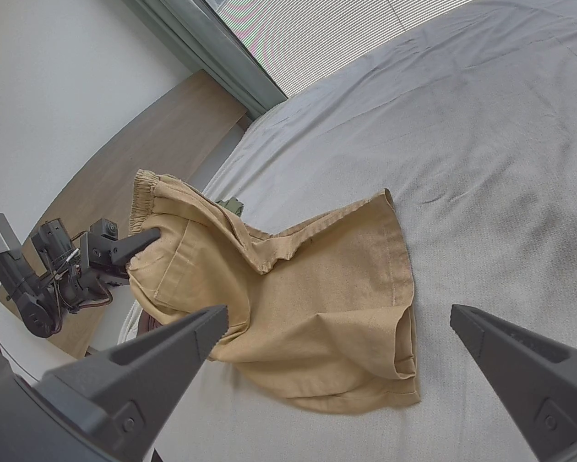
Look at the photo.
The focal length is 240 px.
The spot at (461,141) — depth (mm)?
239 millimetres.
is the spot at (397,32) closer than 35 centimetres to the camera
No.
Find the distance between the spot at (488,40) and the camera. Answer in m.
0.286 metres.
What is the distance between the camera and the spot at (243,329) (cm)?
31.8 centimetres.
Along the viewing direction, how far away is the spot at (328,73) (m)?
1.084 metres.
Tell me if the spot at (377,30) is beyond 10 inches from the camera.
Yes.
